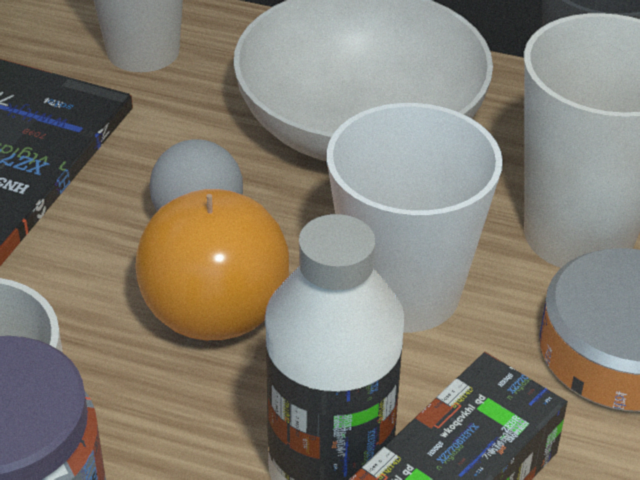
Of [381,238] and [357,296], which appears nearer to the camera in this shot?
[357,296]

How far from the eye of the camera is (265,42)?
0.835 m

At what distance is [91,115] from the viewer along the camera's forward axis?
816 millimetres

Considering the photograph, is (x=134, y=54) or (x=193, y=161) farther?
(x=134, y=54)

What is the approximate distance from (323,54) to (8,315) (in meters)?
0.309

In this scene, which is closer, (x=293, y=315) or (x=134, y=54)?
(x=293, y=315)

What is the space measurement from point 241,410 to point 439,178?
0.157 metres

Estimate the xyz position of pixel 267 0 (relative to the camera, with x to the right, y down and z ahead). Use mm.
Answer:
(-48, -219, 1276)

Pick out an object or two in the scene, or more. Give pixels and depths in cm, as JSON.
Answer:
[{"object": "bowl", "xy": [356, 64], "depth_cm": 86.0}]

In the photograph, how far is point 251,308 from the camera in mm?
667

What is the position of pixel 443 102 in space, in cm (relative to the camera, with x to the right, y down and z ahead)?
(7.4, -8.2, 83.0)

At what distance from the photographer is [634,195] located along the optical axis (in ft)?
2.295

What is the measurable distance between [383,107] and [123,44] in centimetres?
22.4

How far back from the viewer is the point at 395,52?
0.858m

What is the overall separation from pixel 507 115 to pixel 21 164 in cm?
28.8

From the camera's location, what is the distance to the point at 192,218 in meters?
0.664

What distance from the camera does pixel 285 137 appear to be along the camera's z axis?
2.518 ft

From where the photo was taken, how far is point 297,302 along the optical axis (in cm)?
55.8
